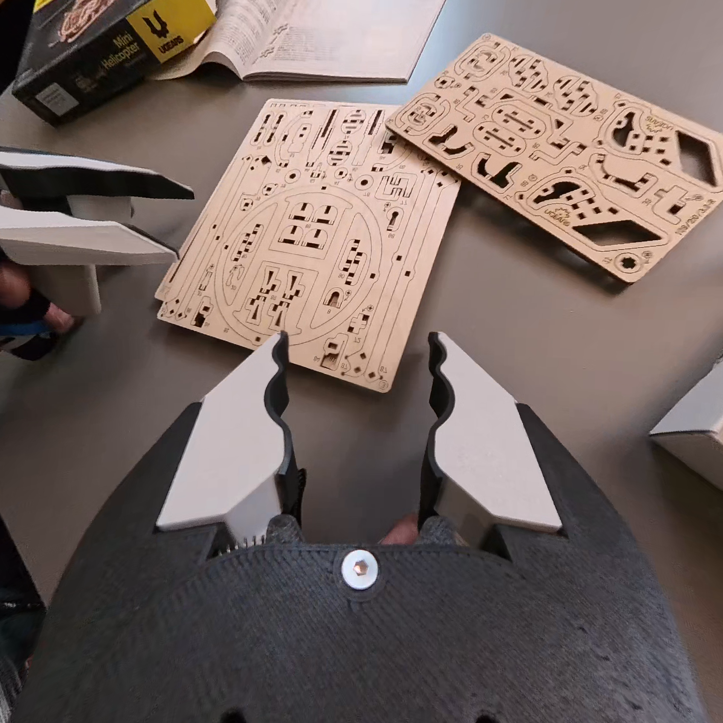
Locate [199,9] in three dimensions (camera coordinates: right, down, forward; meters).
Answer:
(-0.142, -0.307, 0.264)

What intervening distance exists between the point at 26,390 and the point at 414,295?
291mm

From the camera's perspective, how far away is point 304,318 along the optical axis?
6.78 inches

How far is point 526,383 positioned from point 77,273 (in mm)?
229

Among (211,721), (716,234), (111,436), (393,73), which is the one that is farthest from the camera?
(393,73)

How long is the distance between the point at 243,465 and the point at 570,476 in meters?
0.08

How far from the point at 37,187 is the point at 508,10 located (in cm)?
32.2

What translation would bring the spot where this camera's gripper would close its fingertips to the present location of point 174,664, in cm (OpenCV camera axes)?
(-2.4, 5.5, -11.2)

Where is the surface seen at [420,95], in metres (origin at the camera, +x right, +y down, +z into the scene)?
(0.037, -0.166, 0.189)

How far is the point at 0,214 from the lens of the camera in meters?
0.13

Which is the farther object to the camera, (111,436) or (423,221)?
(111,436)

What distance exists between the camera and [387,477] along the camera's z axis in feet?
0.48

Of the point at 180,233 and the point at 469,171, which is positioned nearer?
the point at 469,171

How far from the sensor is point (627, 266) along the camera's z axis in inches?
5.52

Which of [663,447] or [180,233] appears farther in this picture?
[180,233]

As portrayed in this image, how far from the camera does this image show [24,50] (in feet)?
1.02

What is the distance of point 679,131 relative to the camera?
0.15m

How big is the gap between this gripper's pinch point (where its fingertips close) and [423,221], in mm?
75

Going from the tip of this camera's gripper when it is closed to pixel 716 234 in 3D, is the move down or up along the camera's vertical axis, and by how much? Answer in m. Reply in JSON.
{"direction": "up", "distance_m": 0.043}

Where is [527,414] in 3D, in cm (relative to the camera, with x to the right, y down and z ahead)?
(4.9, 1.6, 8.9)

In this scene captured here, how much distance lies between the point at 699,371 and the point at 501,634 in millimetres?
150

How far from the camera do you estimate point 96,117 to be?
312 millimetres

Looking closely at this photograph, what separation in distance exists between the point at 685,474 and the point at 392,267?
0.15 m

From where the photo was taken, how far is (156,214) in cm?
24.3

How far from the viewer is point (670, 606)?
10.2 centimetres

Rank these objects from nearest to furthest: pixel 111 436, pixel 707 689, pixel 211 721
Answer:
pixel 211 721, pixel 707 689, pixel 111 436

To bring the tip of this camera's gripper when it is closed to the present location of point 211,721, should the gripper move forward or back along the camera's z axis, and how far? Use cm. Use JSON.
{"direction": "back", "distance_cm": 11.6}
